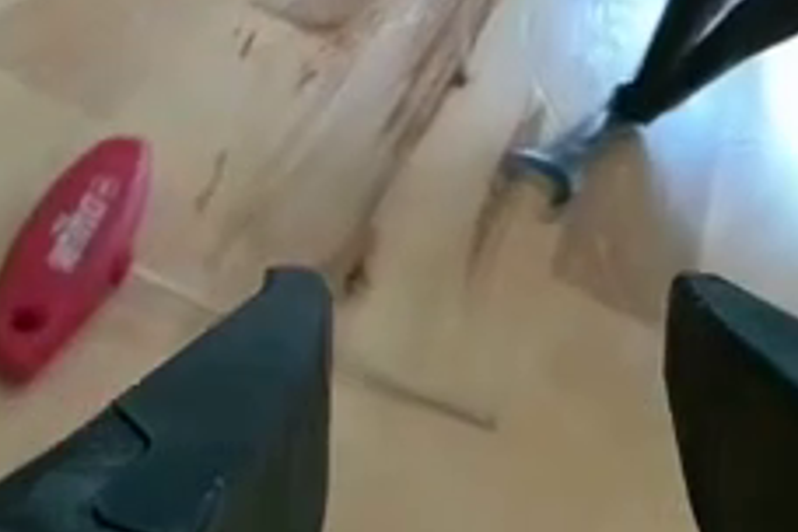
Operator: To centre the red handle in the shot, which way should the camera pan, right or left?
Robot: left
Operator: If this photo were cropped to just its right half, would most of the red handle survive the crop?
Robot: no
